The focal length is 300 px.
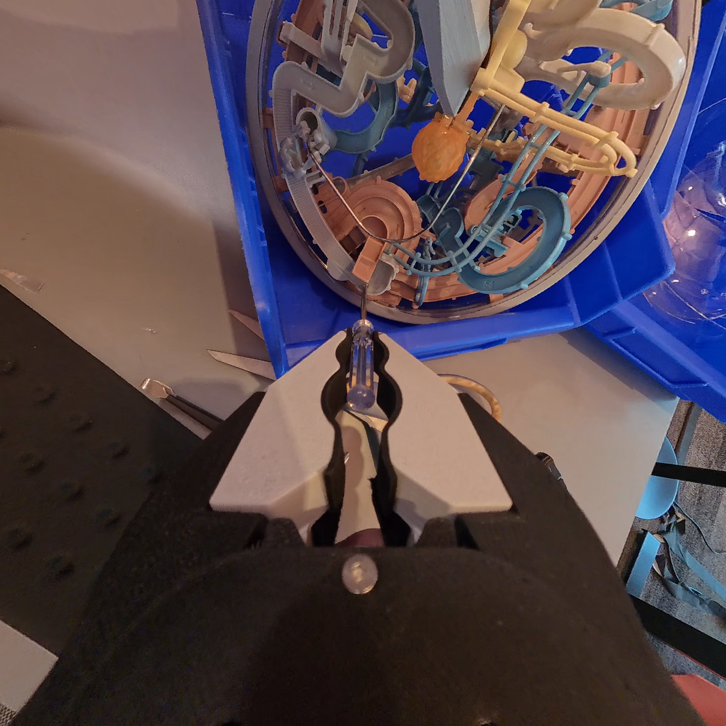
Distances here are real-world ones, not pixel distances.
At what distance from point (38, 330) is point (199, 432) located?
9.5 cm

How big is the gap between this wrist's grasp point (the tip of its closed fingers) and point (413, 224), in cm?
7.6

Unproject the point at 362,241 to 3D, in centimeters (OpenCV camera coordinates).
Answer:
(-0.1, -7.1, 17.9)

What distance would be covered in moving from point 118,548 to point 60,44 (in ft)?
1.024

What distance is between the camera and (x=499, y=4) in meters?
0.096

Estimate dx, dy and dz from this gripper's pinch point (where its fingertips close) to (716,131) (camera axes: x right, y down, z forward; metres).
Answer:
(0.318, -0.194, 0.122)

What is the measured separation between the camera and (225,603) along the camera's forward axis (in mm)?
46

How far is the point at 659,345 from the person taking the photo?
22.6cm

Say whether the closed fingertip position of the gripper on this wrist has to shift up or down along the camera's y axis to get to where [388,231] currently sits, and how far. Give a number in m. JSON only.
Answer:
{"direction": "up", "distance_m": 0.060}

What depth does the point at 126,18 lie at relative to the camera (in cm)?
20.8

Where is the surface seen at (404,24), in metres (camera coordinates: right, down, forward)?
(0.017, -0.138, 0.124)

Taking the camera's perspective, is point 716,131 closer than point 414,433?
No

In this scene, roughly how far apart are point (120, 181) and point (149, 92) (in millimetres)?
69

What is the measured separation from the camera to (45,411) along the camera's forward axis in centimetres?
14.9

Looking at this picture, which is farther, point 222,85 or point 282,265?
point 282,265

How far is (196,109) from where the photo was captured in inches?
8.34

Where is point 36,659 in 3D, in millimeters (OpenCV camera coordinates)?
(-158, 143, 147)

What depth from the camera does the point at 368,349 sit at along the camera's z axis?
12.7 centimetres

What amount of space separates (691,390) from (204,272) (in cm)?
39.2

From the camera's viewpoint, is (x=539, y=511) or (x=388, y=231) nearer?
(x=539, y=511)

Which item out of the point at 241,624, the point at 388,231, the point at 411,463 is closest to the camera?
the point at 241,624

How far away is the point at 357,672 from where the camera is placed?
1.57 inches

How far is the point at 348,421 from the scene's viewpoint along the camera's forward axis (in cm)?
20.6

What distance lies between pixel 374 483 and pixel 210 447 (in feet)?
0.483

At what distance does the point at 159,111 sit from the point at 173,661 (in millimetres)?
288

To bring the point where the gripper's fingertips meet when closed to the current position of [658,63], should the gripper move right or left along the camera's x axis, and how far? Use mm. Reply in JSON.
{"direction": "right", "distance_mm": 100}

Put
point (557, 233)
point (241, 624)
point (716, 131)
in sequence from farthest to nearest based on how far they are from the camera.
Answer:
point (716, 131) > point (557, 233) > point (241, 624)
